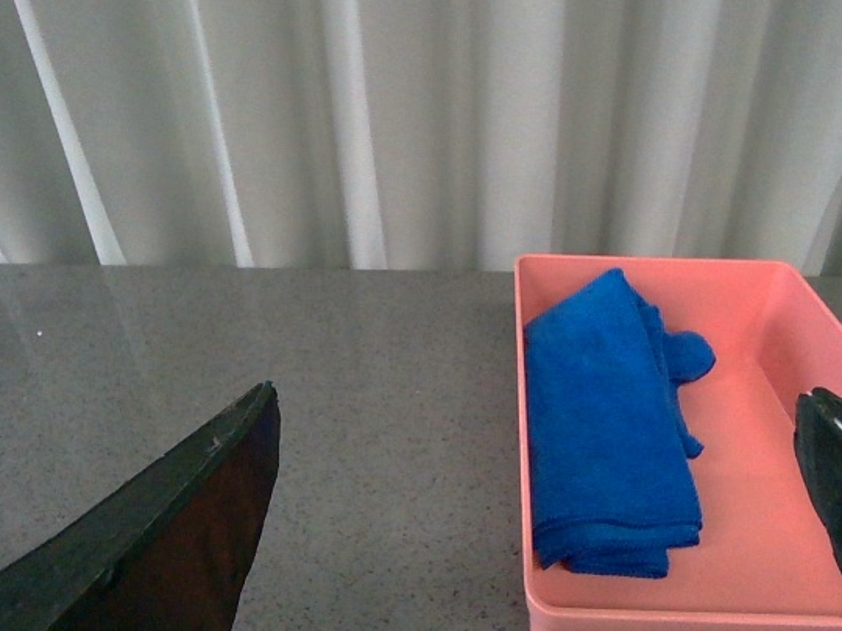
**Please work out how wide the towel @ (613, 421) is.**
around 11.4 centimeters

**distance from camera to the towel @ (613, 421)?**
around 42.0 centimeters

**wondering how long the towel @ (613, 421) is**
around 22.4 centimeters

